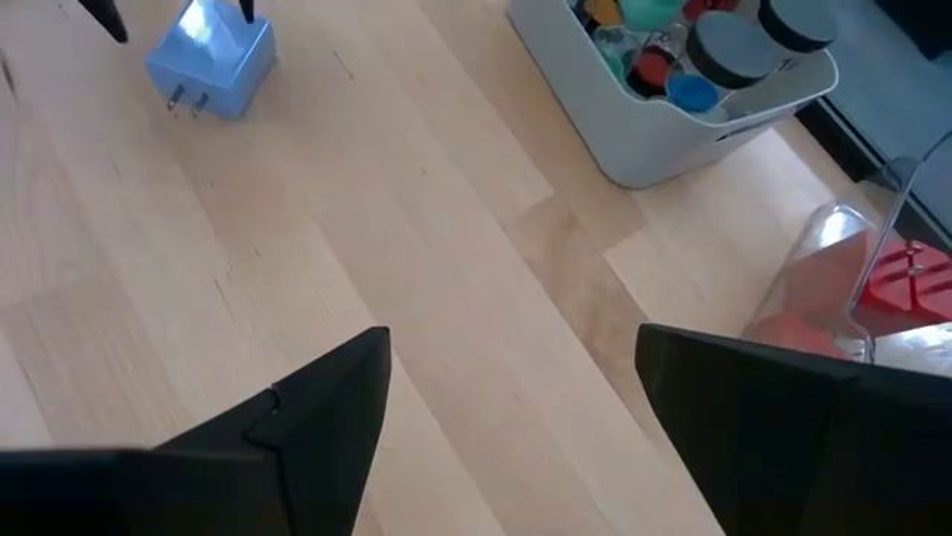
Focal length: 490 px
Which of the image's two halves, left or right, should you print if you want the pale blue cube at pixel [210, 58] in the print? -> left
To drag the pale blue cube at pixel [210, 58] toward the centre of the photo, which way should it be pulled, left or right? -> right
